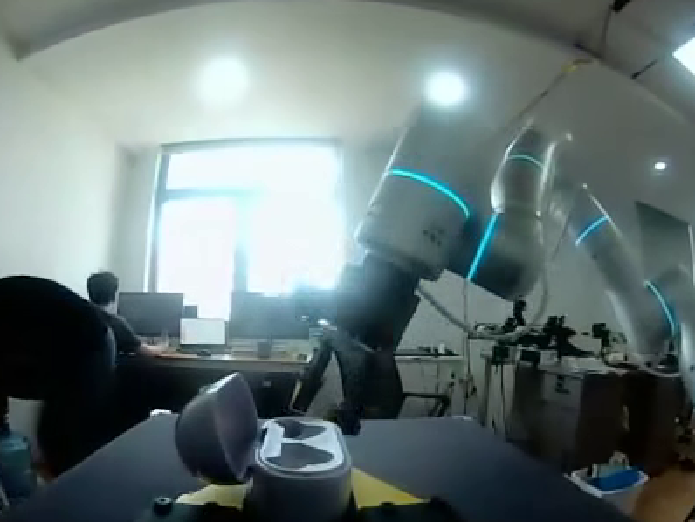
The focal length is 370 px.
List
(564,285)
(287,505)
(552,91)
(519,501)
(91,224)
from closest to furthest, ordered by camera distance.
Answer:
(287,505) → (519,501) → (552,91) → (91,224) → (564,285)

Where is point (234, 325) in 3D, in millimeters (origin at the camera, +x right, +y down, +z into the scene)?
(-789, 444, 2468)

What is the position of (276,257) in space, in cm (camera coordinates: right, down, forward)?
(-58.5, -3.4, 303.2)

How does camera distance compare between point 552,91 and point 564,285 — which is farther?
point 564,285

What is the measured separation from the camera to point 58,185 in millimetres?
1998

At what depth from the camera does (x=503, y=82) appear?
7.535ft

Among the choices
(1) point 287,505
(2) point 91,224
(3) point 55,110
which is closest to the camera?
(1) point 287,505

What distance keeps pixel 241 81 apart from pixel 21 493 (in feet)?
9.161

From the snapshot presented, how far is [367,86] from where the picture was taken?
2.492m

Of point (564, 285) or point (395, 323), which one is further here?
point (564, 285)

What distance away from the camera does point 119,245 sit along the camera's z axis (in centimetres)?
289.1

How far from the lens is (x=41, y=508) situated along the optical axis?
0.206 meters

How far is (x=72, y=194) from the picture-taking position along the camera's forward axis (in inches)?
85.75

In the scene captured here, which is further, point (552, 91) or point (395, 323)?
point (552, 91)

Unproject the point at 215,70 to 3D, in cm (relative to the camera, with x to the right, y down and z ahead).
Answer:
(-83.3, -135.4, 218.0)

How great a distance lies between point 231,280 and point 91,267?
47.35 inches

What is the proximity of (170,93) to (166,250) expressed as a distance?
139.0 centimetres

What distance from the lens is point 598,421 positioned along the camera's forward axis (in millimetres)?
1404

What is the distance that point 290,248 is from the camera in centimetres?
303.5

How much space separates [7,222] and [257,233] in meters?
1.987

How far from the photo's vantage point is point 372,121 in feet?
9.691

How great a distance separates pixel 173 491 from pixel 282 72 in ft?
8.361

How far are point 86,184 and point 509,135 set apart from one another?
3566 millimetres
